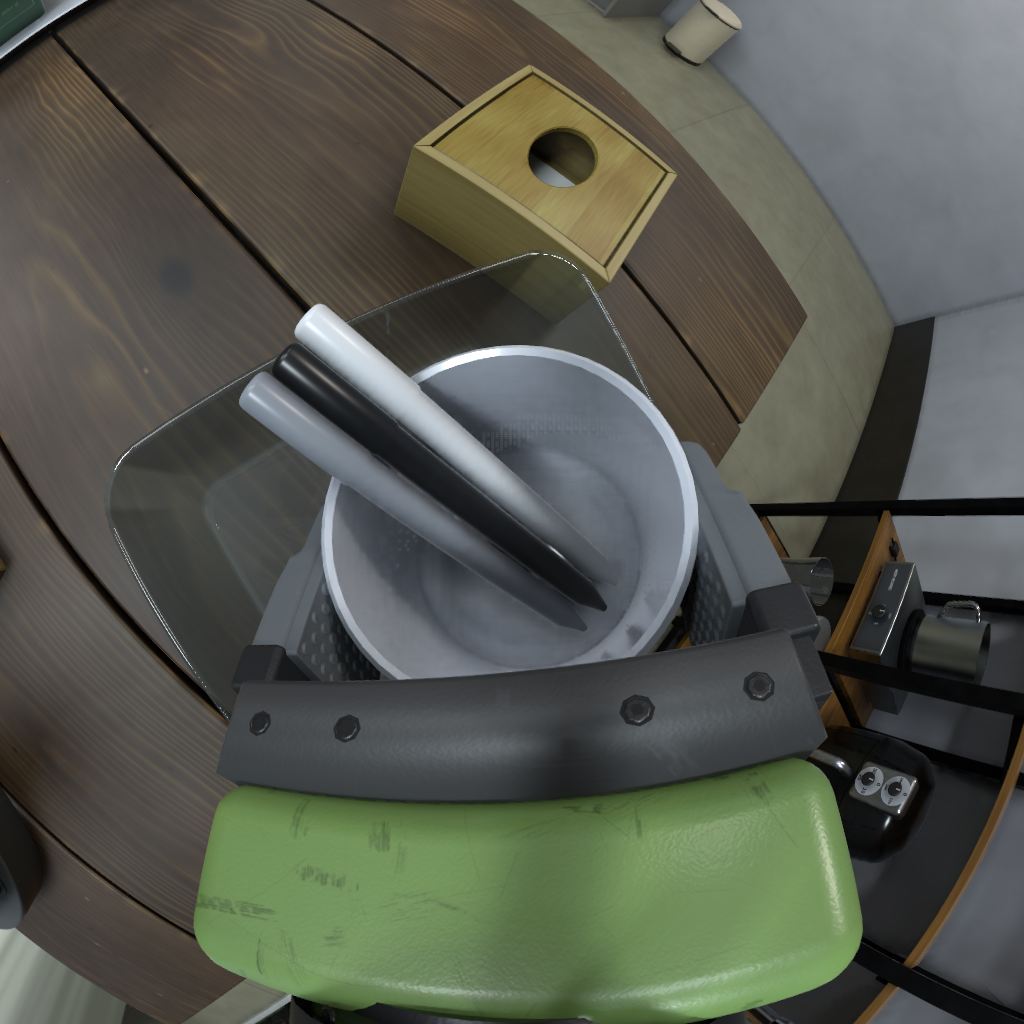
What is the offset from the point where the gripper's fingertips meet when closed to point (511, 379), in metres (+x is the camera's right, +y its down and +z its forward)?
(-0.001, -0.038, -0.012)

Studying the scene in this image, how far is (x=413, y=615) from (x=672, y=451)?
0.08m

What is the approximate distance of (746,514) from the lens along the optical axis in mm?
89

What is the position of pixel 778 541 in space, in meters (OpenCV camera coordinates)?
(0.876, 0.097, 1.357)

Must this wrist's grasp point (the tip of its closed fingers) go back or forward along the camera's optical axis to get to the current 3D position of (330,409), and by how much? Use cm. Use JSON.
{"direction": "back", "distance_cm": 3.4}

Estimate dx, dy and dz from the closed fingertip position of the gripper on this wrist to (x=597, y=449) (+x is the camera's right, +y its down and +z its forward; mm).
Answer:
(25, -22, 6)

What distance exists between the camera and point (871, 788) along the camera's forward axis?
0.56 m

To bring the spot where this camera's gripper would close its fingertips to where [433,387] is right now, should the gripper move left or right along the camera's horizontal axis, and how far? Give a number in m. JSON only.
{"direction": "left", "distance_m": 0.021}

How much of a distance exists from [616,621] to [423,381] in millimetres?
89

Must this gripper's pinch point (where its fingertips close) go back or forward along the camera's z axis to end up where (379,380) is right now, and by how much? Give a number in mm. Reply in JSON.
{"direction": "back", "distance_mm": 32}

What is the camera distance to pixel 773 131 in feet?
5.46

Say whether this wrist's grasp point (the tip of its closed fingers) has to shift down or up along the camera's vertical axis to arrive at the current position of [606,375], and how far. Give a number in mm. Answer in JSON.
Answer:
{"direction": "up", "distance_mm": 34}

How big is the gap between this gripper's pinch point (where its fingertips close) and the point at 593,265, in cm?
17.7

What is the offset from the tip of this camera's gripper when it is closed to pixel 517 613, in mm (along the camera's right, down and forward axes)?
(1, 30, 18)

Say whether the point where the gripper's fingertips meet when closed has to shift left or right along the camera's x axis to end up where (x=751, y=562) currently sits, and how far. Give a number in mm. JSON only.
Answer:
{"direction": "right", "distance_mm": 44}

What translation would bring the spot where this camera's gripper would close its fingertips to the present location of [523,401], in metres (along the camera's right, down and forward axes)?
(0.002, -0.034, -0.002)

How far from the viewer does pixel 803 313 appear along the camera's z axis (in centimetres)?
41.5

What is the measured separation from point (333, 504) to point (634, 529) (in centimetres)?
9.0

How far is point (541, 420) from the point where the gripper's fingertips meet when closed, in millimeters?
32

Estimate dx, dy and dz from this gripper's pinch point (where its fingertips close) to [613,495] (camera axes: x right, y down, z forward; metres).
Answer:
(0.032, -0.008, 0.017)
